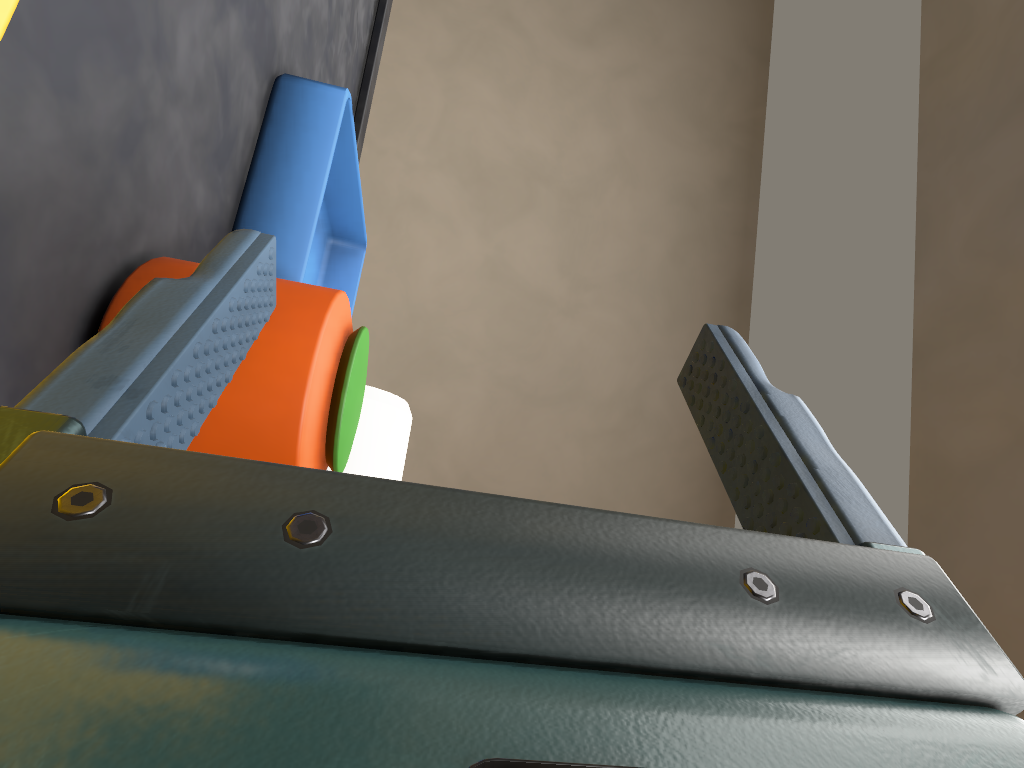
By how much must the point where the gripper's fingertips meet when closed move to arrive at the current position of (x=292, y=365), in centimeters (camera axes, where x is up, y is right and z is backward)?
(-1.2, -7.7, -6.1)

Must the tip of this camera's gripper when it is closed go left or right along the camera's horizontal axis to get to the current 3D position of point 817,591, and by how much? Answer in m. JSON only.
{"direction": "right", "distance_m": 0.040}

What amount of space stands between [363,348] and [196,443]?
0.245 ft

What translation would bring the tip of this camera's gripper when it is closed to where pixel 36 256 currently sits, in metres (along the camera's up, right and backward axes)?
(0.020, -0.140, -0.023)

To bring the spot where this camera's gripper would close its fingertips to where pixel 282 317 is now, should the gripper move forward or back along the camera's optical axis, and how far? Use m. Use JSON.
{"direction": "forward", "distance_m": 0.068}

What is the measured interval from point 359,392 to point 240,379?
2.23 inches

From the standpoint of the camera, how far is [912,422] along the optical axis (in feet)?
6.682

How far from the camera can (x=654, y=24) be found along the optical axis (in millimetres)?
2809

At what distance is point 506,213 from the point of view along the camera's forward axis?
252.9cm

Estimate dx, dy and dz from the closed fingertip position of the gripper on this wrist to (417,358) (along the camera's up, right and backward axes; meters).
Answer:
(0.087, -0.385, -2.216)

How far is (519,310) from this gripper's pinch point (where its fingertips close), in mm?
2343

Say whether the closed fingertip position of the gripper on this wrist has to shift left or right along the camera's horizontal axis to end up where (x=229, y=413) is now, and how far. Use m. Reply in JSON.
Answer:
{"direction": "left", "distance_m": 0.098}

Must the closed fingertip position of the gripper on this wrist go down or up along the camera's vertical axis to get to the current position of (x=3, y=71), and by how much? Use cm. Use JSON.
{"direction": "up", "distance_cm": 6.3}

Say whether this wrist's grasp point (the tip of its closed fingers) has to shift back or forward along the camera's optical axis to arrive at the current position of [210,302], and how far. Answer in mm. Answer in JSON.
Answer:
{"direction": "back", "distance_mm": 43}

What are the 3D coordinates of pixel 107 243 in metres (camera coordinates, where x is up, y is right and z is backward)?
(0.051, -0.148, -0.210)

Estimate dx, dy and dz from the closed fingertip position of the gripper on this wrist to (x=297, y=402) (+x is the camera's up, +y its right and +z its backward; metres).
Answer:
(-0.025, -0.074, -0.060)

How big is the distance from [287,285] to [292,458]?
0.072 m

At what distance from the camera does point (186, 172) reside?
0.261m

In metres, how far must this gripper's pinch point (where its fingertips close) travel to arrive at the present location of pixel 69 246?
0.148

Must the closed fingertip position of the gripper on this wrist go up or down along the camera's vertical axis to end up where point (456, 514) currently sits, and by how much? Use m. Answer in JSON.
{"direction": "down", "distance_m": 0.033}
